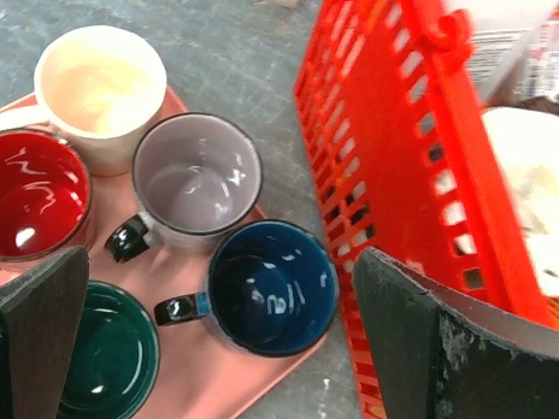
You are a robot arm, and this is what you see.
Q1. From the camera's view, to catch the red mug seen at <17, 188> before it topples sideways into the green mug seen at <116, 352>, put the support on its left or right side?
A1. right

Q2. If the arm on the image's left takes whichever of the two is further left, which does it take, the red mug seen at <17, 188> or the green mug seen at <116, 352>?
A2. the red mug

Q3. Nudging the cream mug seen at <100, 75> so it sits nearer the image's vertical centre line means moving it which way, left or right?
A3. right

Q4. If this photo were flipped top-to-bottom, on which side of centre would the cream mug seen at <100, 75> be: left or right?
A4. left

